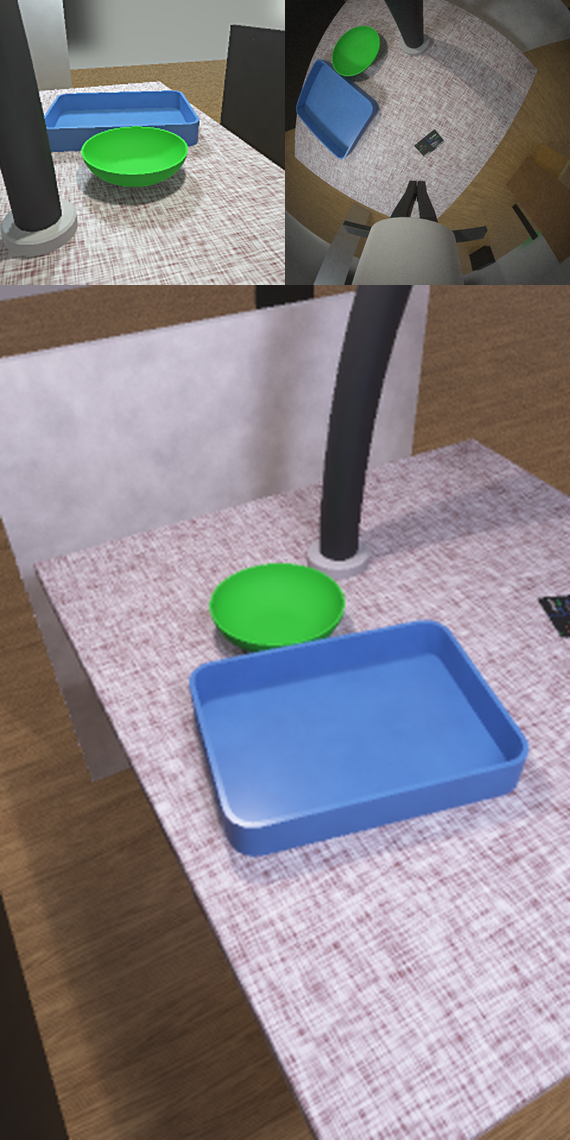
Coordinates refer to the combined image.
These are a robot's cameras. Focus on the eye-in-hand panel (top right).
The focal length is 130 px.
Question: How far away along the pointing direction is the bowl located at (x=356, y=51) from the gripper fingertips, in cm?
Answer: 24.3 centimeters

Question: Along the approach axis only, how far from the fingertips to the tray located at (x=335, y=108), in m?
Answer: 0.251 meters

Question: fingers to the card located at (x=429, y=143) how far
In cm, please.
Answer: 26.2 centimeters

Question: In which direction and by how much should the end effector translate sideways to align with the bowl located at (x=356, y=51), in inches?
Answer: Left: 8.6 inches

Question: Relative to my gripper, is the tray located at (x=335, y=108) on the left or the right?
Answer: Left

